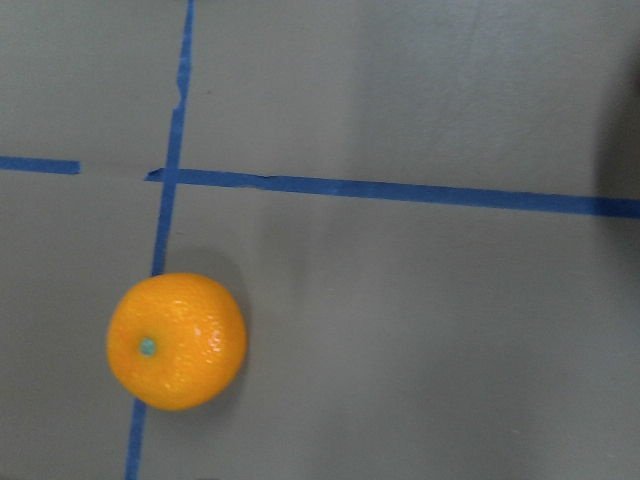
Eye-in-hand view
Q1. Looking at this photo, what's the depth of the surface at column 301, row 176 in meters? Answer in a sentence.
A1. The surface at column 301, row 176 sits about 0.289 m away.

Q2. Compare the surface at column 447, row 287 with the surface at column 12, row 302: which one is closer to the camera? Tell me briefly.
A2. The surface at column 447, row 287, I think.

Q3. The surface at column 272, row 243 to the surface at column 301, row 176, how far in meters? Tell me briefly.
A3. approx 0.046 m

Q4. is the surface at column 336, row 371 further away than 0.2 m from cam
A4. yes

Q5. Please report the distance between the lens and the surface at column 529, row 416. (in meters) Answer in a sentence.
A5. I'd say 0.249 m.

